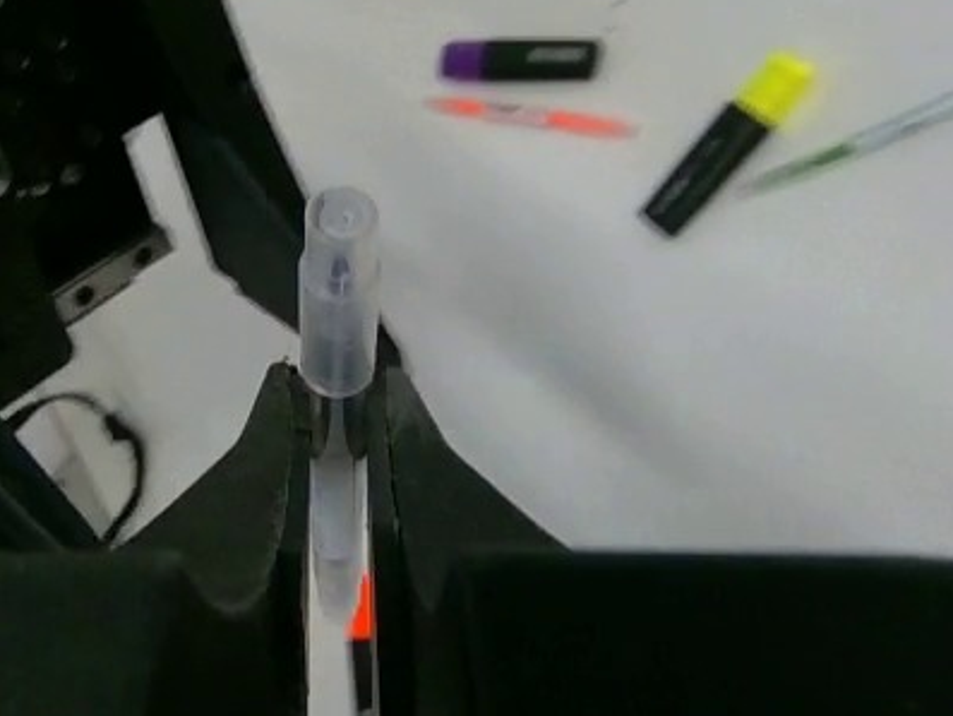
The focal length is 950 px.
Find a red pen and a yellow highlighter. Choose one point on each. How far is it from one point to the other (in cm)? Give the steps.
Red pen: pixel (464, 106), depth ≈ 59.3 cm
Yellow highlighter: pixel (783, 80), depth ≈ 45.8 cm
Difference in the image plane ≈ 14.1 cm
Depth difference = 59.3 - 45.8 = 13.5 cm
Distance = √(difference in the image plane² + depth difference²) = √(14.1² + 13.5²) = 19.5 cm
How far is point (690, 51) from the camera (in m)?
0.507
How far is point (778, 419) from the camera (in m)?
0.420
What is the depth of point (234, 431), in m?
0.631
